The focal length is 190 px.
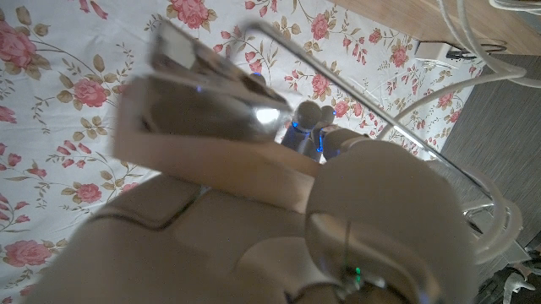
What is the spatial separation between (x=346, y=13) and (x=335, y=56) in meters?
0.090

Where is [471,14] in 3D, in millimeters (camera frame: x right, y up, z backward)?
(376, 254, -358)

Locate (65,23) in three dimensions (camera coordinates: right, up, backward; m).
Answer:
(-0.348, 0.209, -0.313)

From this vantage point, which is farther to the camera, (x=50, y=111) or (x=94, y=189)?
(x=94, y=189)

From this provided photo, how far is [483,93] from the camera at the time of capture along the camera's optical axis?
1.183 meters

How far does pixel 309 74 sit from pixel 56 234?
2.388 ft

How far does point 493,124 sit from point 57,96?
2.133 meters

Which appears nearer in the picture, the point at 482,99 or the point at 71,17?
the point at 71,17

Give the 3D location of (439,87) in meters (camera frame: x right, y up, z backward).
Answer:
(0.629, 0.251, -0.716)

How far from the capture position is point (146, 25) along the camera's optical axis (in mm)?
348

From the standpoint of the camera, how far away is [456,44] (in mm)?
546

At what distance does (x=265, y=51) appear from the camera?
434 millimetres

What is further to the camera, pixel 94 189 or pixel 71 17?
pixel 94 189

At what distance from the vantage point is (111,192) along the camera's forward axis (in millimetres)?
456

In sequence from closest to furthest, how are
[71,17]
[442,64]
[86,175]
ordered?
[71,17], [86,175], [442,64]

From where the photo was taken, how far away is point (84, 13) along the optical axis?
31.5 centimetres

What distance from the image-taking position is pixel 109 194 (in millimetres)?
457

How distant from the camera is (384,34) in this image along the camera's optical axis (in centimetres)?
52.7

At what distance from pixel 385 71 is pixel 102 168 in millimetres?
795

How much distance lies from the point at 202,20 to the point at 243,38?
0.083 m

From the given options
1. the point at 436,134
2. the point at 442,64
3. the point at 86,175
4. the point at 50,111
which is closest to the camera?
the point at 50,111

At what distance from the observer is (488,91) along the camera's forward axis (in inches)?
46.74

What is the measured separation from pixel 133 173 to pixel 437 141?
113.5cm
